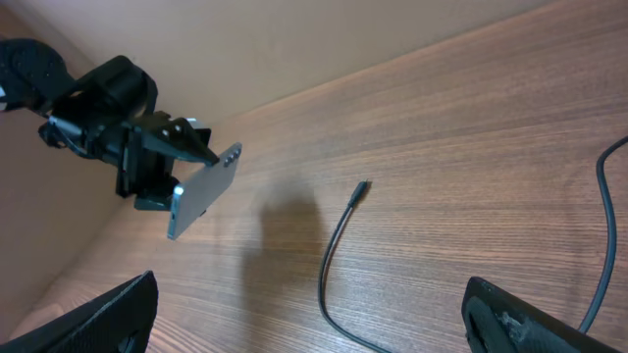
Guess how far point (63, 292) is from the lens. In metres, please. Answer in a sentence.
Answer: Point (63, 292) lies at roughly 0.689m from the camera.
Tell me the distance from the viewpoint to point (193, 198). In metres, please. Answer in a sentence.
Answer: Point (193, 198) appears at a camera distance of 0.330m.
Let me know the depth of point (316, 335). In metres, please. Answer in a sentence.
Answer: In this image, the depth of point (316, 335) is roughly 0.286m.
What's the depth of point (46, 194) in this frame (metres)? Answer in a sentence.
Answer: Point (46, 194) sits 0.785m from the camera.
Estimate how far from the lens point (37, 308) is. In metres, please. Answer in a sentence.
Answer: The camera depth at point (37, 308) is 0.717m.
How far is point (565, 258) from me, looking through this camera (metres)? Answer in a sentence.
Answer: Looking through the camera, point (565, 258) is about 0.218m away.
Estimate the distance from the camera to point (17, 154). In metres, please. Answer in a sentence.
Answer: In camera coordinates, point (17, 154) has a depth of 0.754m.
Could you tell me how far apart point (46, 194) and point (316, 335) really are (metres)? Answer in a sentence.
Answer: A straight line from point (46, 194) to point (316, 335) would be 0.836m long.
